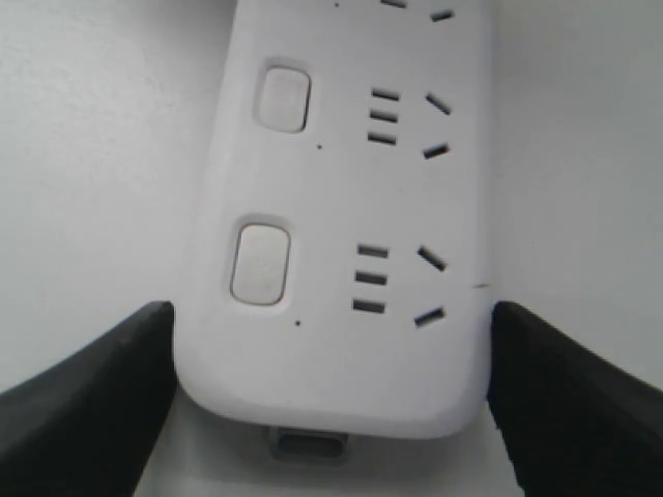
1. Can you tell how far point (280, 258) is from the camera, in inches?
It's about 4.4 inches away.
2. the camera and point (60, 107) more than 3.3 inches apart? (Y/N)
Y
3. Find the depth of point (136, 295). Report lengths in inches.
5.1 inches.
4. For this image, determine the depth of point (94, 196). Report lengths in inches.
The depth is 5.3 inches.
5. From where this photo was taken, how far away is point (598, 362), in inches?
Its depth is about 3.5 inches.
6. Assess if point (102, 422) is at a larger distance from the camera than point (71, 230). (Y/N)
N
